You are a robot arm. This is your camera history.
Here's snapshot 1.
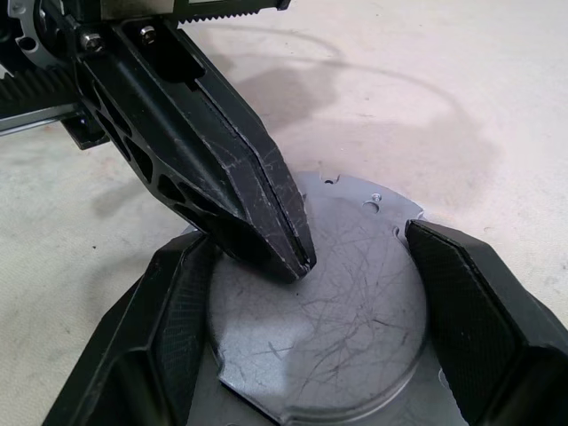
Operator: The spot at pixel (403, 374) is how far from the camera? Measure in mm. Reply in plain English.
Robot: The spot at pixel (403, 374) sits about 77 mm away.
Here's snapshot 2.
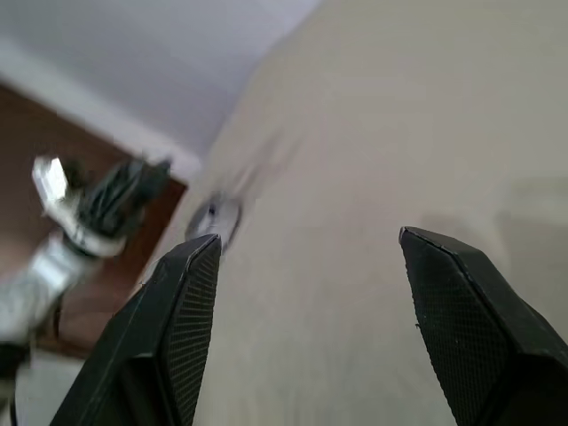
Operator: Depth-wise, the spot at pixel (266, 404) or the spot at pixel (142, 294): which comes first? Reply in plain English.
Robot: The spot at pixel (142, 294).
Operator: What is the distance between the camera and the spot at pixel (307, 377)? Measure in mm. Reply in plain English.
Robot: The spot at pixel (307, 377) sits about 205 mm away.
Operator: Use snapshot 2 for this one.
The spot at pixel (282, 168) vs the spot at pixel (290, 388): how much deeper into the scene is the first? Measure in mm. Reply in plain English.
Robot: I'd say 181 mm.
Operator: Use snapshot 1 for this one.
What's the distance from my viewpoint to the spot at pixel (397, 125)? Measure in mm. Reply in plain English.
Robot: Approximately 169 mm.
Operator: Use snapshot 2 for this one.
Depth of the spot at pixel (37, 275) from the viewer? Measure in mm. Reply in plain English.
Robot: 415 mm or so.
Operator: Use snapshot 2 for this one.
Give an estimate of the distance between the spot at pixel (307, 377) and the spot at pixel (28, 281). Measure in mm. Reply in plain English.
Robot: 377 mm
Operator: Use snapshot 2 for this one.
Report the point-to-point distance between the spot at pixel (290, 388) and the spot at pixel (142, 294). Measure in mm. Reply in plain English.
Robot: About 174 mm apart.
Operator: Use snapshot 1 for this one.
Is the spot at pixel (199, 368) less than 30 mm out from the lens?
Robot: Nope
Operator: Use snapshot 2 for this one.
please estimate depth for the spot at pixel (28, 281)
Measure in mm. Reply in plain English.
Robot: I'd say 412 mm.
